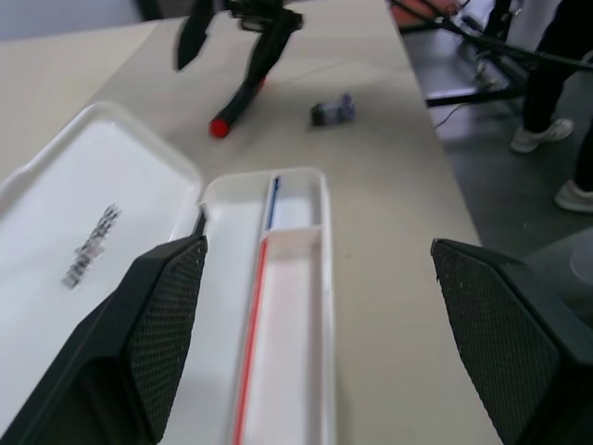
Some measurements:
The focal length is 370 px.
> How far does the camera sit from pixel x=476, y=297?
7.9 cm
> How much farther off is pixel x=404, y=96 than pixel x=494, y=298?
27.5 cm
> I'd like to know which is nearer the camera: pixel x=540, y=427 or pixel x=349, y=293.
pixel x=540, y=427
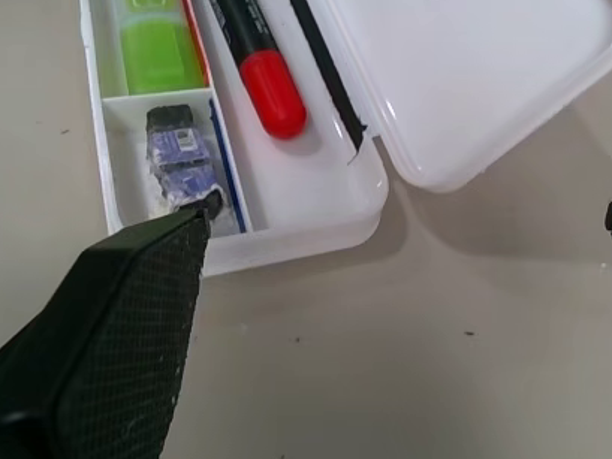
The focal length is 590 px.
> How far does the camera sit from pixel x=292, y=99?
20.4 cm
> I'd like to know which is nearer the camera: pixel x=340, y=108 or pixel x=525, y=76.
pixel x=525, y=76
